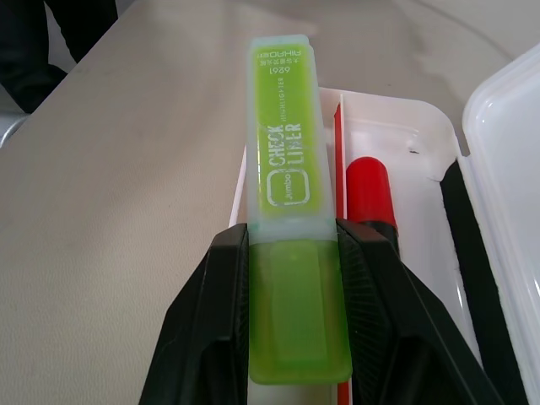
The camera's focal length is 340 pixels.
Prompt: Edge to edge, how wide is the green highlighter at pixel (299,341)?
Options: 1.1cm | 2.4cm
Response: 2.4cm

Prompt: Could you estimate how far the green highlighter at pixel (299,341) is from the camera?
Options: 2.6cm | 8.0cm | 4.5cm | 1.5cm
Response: 8.0cm

